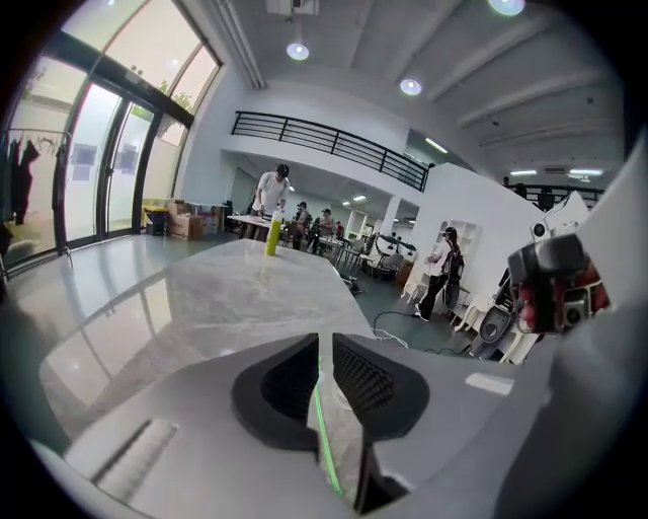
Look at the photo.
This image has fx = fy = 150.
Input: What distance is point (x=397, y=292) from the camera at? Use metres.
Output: I'd estimate 3.05 m.
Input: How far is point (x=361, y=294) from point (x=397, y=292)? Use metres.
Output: ~1.09 m
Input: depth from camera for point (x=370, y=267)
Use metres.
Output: 3.65 m, roughly.
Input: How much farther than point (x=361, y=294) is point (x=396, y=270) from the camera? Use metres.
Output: Around 1.14 m deeper.
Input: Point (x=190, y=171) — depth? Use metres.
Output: Maybe 2.60 m.
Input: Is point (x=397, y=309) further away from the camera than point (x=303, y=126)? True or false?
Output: False
